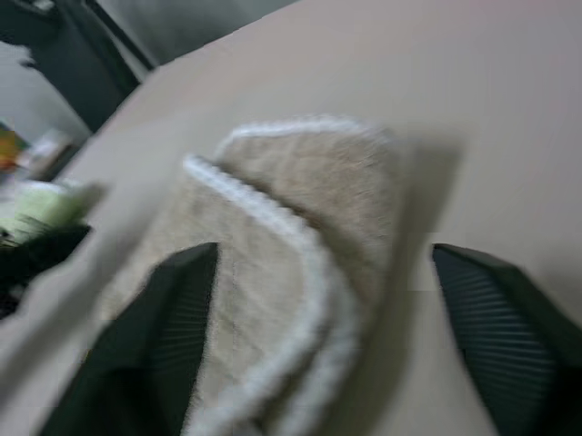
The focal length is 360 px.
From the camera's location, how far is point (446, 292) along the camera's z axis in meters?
0.094

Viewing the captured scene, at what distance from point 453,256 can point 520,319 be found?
2.6 centimetres

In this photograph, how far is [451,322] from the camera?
3.53 inches

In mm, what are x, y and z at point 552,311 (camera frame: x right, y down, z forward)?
(49, 17, 66)

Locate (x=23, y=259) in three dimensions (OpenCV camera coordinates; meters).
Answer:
(-0.192, 0.031, 0.259)

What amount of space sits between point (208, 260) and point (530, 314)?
70mm

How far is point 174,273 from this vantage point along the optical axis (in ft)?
0.251

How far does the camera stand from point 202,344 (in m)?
0.083

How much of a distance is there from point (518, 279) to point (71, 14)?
1045 millimetres

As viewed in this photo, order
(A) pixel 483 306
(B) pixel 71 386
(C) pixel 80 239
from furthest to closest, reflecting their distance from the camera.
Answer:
(C) pixel 80 239 > (A) pixel 483 306 > (B) pixel 71 386

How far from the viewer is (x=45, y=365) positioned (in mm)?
275

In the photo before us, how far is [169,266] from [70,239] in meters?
0.232

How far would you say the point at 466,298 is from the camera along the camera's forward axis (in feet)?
0.273

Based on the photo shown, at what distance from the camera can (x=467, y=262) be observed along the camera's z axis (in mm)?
83

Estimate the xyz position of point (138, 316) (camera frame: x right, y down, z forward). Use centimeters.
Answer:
(-2.7, 1.8, 6.4)

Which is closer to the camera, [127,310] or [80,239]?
[127,310]

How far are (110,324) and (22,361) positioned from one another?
1.039ft

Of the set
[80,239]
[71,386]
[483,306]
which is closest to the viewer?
[71,386]

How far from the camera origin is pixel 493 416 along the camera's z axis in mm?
72

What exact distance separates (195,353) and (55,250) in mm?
244

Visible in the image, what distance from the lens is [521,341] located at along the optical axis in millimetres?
65

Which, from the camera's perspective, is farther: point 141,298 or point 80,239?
point 80,239
